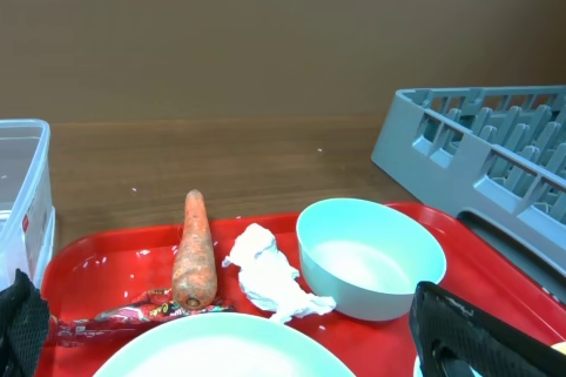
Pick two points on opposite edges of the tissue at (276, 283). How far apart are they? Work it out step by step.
Physical span: about 8.5 cm
Endpoints: (236, 240), (306, 315)
Apparent span = sqrt((306 - 236)^2 + (315 - 240)^2) = 103 px
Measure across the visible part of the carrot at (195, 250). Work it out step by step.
Physical span: about 2.7 cm
Endpoints: (179, 250), (213, 250)
Apparent span = 213 - 179 = 34 px
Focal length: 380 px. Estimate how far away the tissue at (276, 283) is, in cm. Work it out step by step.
Distance = focal length * physical span / apparent span = 380 * 8.5 / 103 = 31.4 cm
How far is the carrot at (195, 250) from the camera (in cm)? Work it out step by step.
Distance = focal length * physical span / apparent span = 380 * 2.7 / 34 = 30.2 cm
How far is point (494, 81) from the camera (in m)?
0.76
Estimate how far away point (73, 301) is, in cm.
29.5
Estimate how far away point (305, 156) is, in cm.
54.2
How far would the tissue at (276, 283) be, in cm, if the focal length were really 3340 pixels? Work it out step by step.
Distance = focal length * physical span / apparent span = 3340 * 8.5 / 103 = 275.6 cm
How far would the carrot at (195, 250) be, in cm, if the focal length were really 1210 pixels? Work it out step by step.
Distance = focal length * physical span / apparent span = 1210 * 2.7 / 34 = 96.1 cm
